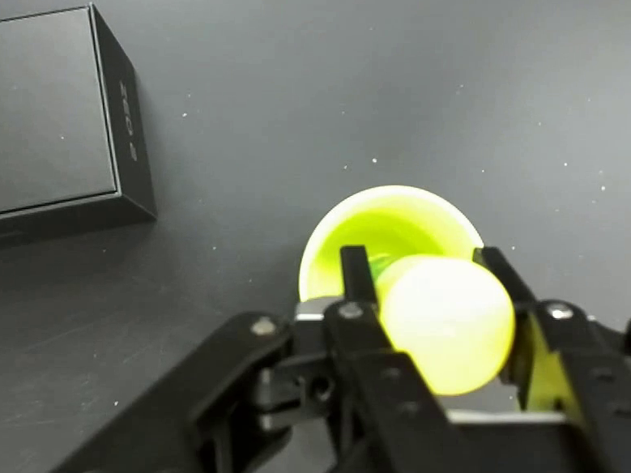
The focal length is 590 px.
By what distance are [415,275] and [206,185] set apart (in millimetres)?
243

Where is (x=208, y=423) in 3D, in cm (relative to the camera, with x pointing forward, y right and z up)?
(9.5, -1.7, -3.0)

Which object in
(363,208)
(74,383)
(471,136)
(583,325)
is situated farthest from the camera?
(471,136)

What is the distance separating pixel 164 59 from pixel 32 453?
0.247 metres

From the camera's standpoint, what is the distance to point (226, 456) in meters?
0.105

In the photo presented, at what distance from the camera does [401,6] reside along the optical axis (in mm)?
381

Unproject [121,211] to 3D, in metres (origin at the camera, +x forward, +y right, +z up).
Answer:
(0.320, -0.104, 0.013)

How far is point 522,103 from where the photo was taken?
14.83 inches

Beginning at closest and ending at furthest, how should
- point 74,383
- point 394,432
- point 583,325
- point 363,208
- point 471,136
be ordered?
point 394,432, point 583,325, point 363,208, point 74,383, point 471,136

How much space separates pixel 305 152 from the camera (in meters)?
0.368

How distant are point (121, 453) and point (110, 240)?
11.39 inches

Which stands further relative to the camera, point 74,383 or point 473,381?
point 74,383

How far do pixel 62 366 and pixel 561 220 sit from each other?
12.31 inches

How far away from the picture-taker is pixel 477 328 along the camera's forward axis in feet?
0.454

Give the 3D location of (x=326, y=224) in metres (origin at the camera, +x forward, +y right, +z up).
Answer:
(0.266, 0.005, 0.005)

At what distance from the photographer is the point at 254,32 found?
37.6 cm

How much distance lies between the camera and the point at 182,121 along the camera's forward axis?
1.207 feet

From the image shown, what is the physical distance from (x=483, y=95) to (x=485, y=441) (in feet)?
1.049

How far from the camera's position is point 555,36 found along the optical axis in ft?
1.254

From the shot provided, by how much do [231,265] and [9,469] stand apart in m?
0.169

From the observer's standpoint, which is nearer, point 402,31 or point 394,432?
point 394,432

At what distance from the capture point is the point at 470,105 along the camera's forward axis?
37.5cm
